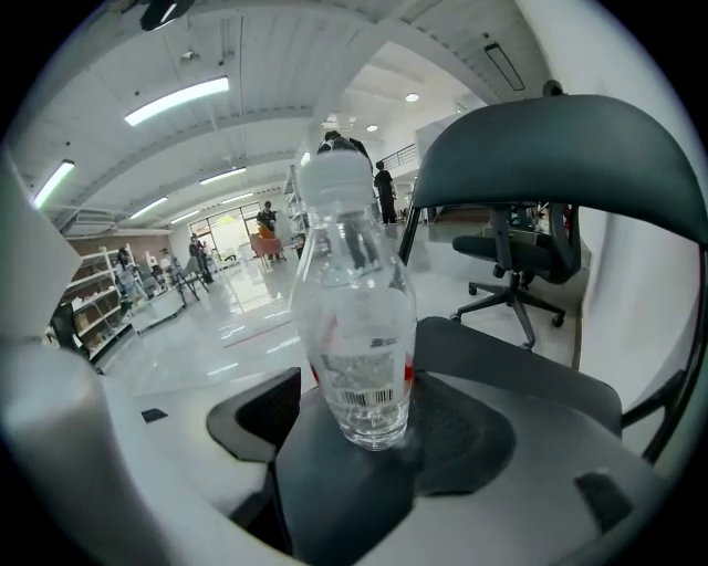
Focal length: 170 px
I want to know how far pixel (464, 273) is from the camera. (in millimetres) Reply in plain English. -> 1244 mm or so.
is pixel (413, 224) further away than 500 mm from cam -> no
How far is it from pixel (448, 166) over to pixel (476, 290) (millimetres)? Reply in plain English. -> Roughly 1077 mm.
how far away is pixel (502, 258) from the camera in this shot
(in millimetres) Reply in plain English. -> I'd say 510 mm.
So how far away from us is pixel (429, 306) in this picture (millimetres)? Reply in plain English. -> Close to 1029 mm.
